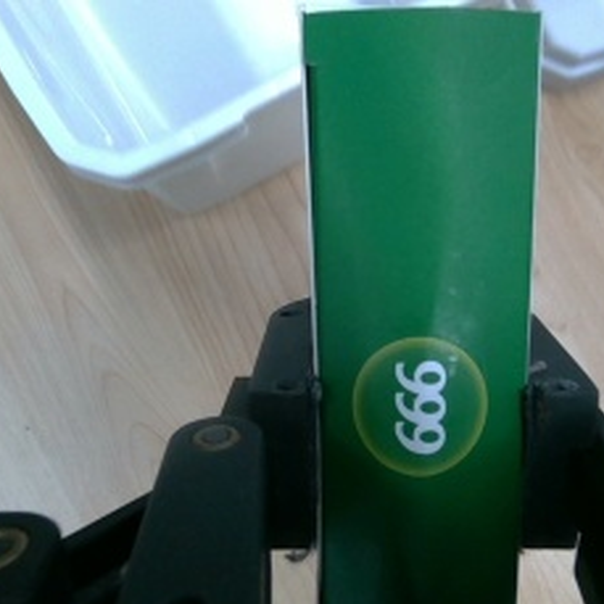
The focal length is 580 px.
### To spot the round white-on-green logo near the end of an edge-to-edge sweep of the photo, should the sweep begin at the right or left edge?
left

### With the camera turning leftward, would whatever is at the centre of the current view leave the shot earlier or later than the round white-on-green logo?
later

